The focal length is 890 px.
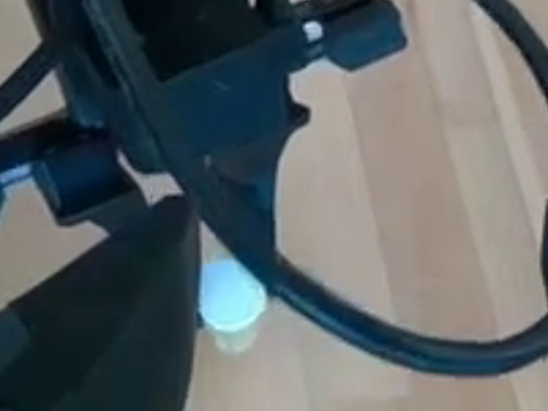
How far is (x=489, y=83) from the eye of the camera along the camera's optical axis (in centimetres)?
48.7

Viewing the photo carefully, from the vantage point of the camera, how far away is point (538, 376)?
41.6cm

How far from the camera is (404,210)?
0.445 m

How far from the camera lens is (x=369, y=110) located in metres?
0.469

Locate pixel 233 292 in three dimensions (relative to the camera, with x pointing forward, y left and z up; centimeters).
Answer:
(33.2, 1.5, -3.1)

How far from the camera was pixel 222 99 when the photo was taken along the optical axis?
9.43 inches

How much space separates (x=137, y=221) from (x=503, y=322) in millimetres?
354

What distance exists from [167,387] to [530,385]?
347mm

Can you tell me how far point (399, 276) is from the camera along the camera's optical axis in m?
0.430

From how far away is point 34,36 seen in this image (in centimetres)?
46.3

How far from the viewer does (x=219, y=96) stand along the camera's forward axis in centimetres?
23.8

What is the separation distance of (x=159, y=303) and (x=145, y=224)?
0.011 m

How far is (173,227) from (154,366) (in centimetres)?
1.6

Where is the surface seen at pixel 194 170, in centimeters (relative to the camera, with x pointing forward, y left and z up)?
(21.9, 2.0, 0.9)

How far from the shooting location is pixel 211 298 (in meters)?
0.332

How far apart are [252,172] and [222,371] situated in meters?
0.121

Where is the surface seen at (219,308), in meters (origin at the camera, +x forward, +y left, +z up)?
(0.331, 0.020, -0.037)
